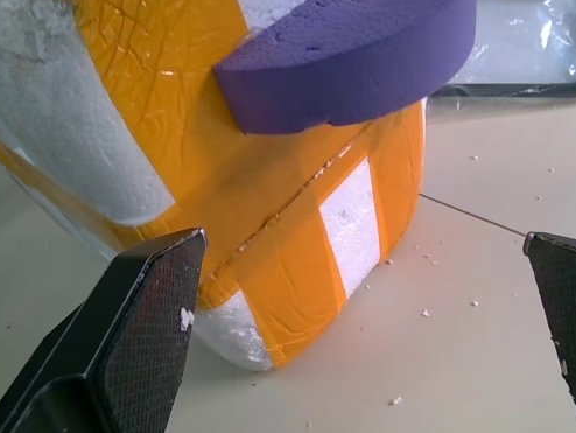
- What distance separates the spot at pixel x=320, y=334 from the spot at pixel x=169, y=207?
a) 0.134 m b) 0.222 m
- a) 0.134 m
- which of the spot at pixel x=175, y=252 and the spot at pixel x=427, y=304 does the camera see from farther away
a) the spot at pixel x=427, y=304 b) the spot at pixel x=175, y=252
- a) the spot at pixel x=427, y=304
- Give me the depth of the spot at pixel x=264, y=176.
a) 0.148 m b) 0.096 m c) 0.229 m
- a) 0.148 m
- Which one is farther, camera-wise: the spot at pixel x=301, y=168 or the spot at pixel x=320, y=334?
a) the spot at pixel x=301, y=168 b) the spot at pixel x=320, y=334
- b) the spot at pixel x=320, y=334
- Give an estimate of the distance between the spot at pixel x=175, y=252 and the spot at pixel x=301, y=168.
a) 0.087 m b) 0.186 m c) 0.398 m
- a) 0.087 m
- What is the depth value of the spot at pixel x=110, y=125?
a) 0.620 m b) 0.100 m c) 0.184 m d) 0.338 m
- b) 0.100 m
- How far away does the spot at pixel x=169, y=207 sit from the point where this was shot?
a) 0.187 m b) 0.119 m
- b) 0.119 m
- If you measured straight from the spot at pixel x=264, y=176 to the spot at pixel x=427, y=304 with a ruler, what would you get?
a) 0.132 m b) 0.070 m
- a) 0.132 m
